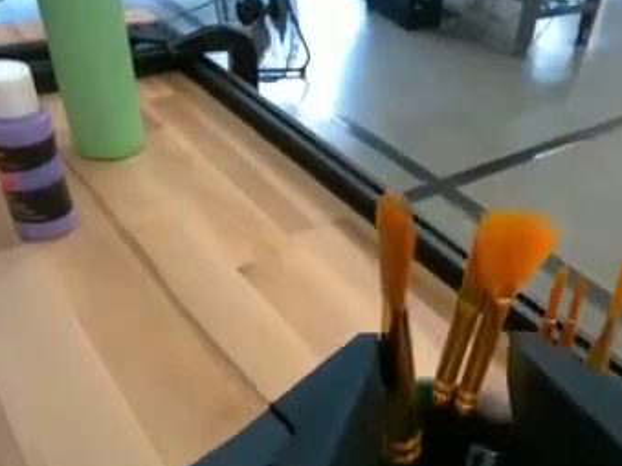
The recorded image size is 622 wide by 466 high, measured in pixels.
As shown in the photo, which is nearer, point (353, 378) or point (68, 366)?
point (353, 378)

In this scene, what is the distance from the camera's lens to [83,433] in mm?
272

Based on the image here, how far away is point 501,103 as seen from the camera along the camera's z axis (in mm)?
2605

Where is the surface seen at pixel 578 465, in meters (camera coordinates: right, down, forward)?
(0.034, 0.029, 0.070)

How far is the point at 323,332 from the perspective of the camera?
320mm

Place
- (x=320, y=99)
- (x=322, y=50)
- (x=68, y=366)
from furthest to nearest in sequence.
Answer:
(x=322, y=50)
(x=320, y=99)
(x=68, y=366)

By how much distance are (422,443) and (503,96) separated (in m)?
2.77

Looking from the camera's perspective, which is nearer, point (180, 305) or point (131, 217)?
point (180, 305)

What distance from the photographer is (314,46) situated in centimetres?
304.7

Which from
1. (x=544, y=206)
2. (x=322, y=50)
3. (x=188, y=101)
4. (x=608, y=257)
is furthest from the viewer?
(x=322, y=50)

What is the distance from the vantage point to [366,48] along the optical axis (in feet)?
10.05

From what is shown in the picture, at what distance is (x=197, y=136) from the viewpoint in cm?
49.1

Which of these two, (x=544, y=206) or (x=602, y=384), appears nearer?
(x=602, y=384)

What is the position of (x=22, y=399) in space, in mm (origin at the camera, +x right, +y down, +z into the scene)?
(-129, 75, 287)

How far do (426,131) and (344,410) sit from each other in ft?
7.80

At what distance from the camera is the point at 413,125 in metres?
2.41

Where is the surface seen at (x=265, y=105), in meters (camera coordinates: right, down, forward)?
(-0.036, -0.105, 0.510)

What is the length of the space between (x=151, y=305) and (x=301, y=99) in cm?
229.7

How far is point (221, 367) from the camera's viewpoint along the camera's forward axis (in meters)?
0.30

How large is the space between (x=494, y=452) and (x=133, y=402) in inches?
7.90

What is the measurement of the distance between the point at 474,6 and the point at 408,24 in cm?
49.0

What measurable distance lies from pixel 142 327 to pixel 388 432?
0.772ft

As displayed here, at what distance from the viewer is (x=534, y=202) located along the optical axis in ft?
6.49
